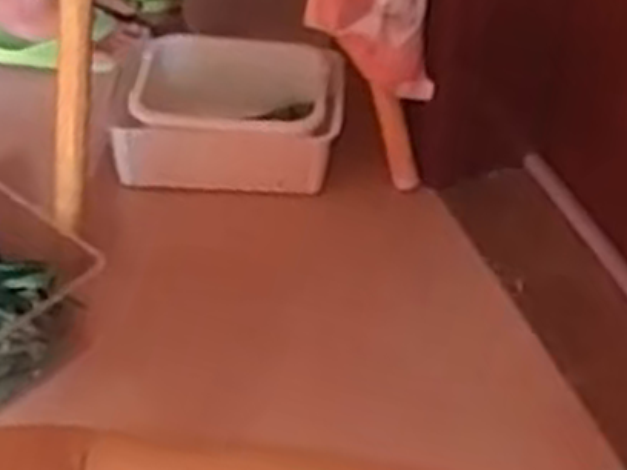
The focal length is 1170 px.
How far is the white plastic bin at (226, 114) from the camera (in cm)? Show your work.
Endpoints: (112, 127), (342, 127)
Actual size: about 31.7 cm
Apparent size = 342 - 112 = 230 px
Depth = focal length * actual size / apparent size = 1170 * 31.7 / 230 = 161.3 cm
